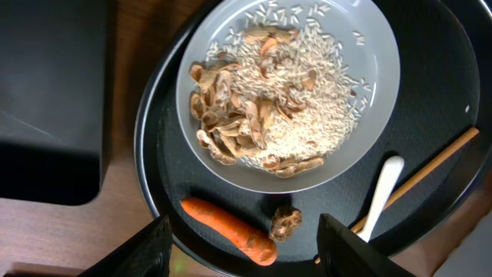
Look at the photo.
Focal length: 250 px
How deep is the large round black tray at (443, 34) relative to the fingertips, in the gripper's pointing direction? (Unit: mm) 163 mm.
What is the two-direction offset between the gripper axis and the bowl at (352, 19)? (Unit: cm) Right: 8.4 cm and up: 7.1 cm.
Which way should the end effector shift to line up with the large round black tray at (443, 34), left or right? Right.
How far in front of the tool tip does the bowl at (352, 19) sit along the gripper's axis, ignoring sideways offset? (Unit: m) 0.147 m.
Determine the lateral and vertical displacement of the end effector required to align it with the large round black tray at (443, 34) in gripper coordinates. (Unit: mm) Right: 172 mm and up: 59 mm.
